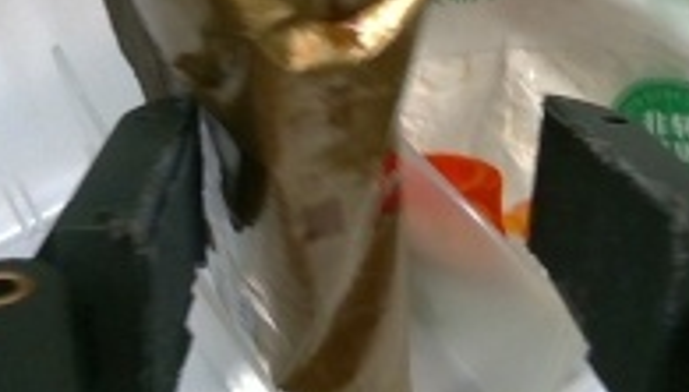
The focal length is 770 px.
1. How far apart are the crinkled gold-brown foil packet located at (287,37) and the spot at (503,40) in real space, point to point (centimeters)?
around 9.9 cm
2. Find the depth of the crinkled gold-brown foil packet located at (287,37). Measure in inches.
around 2.9 in
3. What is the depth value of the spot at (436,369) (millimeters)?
around 201 mm
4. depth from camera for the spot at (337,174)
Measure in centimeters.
around 8.1 cm
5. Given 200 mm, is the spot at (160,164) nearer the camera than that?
yes
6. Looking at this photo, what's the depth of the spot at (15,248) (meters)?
around 0.217 m
